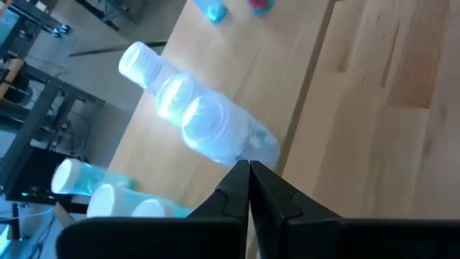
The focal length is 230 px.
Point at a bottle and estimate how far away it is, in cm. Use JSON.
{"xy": [224, 134], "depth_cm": 11.0}
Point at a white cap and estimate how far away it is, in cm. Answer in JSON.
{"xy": [66, 173], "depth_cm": 17.9}
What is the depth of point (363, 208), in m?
0.236
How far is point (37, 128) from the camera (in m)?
2.140
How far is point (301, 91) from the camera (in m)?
0.162
